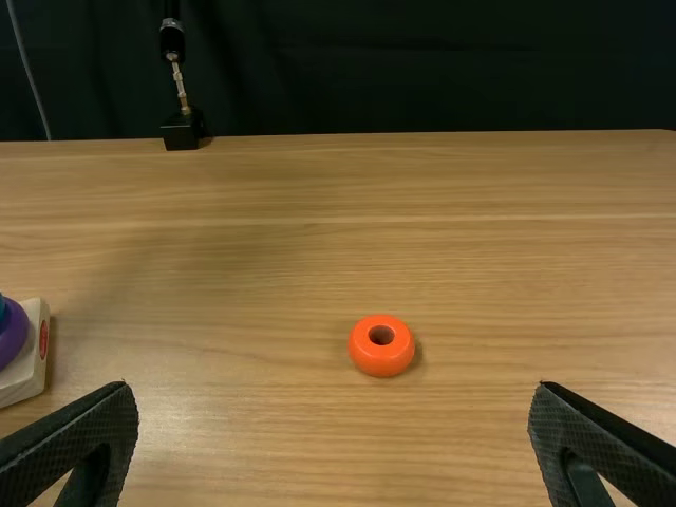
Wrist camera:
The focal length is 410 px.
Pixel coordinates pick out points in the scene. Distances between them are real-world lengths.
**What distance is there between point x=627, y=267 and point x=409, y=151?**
11.4 in

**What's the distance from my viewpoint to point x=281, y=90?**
26.9 in

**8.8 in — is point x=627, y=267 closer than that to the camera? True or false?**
False

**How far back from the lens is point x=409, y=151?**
21.4 in

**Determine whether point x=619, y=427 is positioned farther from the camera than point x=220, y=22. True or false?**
False

